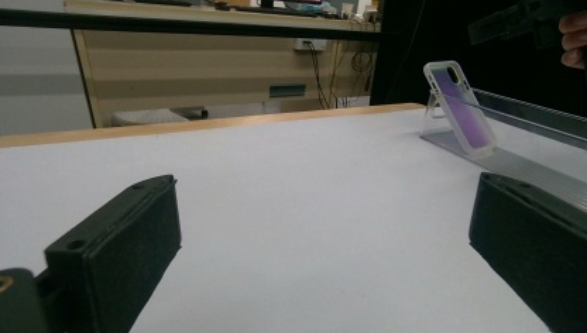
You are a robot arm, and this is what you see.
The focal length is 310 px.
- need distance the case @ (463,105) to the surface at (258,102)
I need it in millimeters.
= 1290
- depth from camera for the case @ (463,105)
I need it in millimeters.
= 427
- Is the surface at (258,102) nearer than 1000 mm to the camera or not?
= No.
